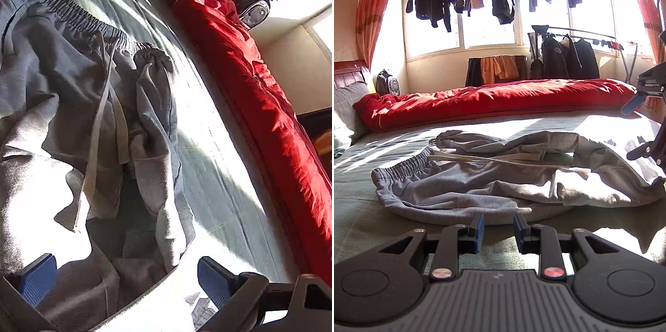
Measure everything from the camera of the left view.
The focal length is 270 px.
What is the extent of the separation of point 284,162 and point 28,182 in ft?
2.322

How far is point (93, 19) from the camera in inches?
15.93

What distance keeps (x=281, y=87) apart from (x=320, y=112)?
752mm

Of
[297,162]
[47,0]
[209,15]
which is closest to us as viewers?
[47,0]

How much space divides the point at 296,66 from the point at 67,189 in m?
2.542

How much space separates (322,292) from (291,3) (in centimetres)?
247.4

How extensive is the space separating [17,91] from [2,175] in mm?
120

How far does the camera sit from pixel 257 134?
77.8cm

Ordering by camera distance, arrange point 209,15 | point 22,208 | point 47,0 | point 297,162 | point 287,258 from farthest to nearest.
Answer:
point 209,15, point 297,162, point 287,258, point 47,0, point 22,208

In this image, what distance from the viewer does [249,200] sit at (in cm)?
62.3

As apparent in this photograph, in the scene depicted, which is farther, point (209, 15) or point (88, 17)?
point (209, 15)

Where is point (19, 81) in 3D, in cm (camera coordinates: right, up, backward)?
(-16.6, 10.4, -27.4)

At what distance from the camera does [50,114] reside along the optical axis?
11.23 inches

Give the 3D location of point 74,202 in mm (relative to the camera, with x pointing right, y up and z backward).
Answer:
(-83, -33, -239)

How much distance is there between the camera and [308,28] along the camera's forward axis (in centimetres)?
210.0

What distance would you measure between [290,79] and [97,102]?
2373 millimetres

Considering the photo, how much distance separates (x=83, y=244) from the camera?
236mm

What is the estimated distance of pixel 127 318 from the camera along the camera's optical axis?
0.659ft

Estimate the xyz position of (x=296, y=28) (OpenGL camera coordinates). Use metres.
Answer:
(1.288, 1.344, -2.168)

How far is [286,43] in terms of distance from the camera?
2245mm

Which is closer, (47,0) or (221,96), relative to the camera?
(47,0)

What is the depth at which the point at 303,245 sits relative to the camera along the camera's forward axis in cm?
69.3
